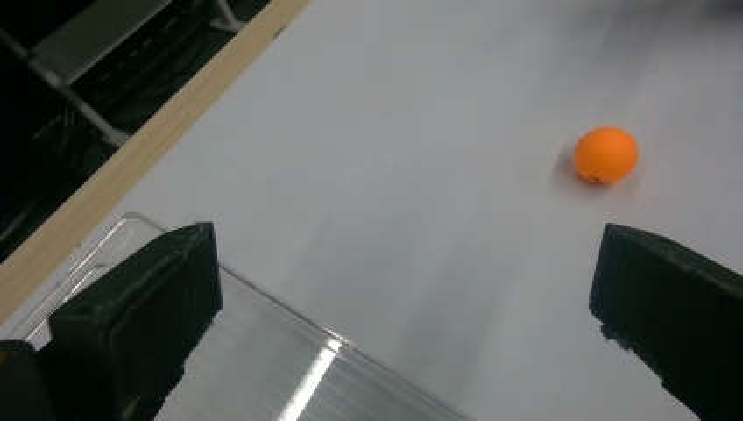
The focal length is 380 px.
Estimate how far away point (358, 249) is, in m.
0.30
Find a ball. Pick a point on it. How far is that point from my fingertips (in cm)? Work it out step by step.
Where the fingertips would meet: pixel (404, 236), depth ≈ 11.4 cm
Ball: pixel (607, 155), depth ≈ 25.5 cm
Forward = object depth - fingertip depth = 25.5 - 11.4 = 14.1 cm
Right of the fingertips ≈ 14.9 cm
Down from the fingertips ≈ -4.5 cm
Distance = sqrt(forward^2 + right^2 + down^2) = sqrt(14.1^2 + 14.9^2 + (-4.5)^2) = 21.0 cm
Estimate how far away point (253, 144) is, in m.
0.38
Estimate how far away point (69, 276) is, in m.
0.34
